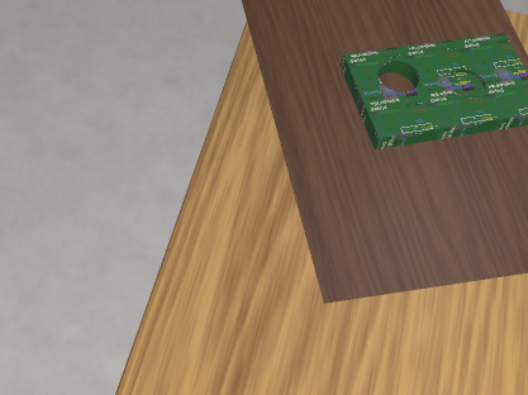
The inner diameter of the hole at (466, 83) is 1.8 inches.
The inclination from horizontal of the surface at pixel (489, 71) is 0°.
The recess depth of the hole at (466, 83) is 0.2 inches.
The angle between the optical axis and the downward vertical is 34°.
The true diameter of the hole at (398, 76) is 1.9 inches.
